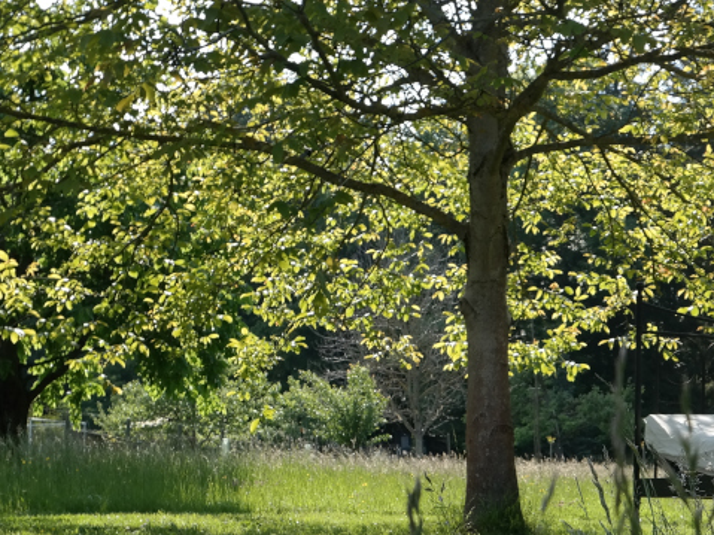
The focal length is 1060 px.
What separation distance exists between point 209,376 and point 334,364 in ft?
49.9

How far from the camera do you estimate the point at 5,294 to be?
30.7ft

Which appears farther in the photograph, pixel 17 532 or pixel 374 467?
pixel 374 467

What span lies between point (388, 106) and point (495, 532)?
11.3ft

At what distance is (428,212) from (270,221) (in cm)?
165

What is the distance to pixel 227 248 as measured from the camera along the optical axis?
10262 mm

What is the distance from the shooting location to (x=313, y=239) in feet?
34.4

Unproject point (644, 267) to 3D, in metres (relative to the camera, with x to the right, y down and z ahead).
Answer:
(2.94, 0.00, 10.61)

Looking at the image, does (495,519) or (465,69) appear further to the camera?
(495,519)

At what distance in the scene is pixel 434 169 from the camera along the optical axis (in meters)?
11.1

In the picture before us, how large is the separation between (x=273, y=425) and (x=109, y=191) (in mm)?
22066

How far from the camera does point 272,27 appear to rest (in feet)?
19.7

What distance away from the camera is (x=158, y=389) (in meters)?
19.2

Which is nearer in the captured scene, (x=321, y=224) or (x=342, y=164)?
(x=342, y=164)

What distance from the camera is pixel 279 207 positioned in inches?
264

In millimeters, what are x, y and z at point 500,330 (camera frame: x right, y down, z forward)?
(1203, 526, 8832)

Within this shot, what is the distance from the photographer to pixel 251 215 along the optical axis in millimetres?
9841

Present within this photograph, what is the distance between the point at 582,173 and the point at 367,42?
5.22 metres

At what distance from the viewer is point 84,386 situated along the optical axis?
19.5 metres

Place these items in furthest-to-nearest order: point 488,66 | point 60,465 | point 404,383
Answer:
point 404,383
point 60,465
point 488,66

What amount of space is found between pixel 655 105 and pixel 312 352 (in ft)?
89.3

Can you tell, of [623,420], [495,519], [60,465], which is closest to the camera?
[623,420]

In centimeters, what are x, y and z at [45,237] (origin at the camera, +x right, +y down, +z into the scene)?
(-296, -28, 1056)
